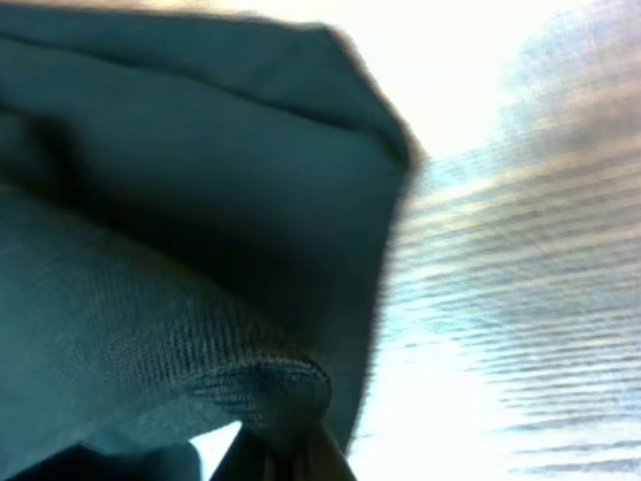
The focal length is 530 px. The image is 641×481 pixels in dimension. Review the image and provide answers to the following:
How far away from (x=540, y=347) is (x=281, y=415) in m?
0.110

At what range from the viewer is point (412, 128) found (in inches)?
6.14

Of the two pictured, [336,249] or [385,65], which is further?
[336,249]

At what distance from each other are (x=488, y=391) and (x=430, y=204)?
0.066m

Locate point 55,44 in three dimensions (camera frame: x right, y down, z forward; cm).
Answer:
(-9.4, -7.0, 17.9)

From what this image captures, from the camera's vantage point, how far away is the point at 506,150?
15.1 cm

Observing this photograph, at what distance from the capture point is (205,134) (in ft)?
0.565

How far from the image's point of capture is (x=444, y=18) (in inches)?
5.69

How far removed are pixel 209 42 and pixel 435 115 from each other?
0.244 ft

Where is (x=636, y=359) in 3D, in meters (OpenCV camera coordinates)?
(0.092, 0.035, 0.159)

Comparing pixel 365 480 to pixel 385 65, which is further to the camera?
pixel 365 480

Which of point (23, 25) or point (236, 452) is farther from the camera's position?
point (23, 25)

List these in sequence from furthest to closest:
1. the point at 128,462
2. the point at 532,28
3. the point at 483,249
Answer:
1. the point at 128,462
2. the point at 483,249
3. the point at 532,28

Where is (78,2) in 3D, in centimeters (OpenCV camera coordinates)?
(-8.3, -8.2, 17.4)

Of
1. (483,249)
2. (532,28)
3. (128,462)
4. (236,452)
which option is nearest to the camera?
(236,452)

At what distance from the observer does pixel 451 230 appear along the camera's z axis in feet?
0.533

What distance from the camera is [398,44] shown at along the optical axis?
150 mm

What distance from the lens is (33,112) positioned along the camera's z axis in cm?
18.1

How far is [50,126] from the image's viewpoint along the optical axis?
0.181 m

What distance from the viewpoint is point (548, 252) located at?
0.513 feet

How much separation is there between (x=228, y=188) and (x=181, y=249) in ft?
0.095

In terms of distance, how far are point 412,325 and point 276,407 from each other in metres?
0.095

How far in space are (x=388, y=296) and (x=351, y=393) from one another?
41 millimetres
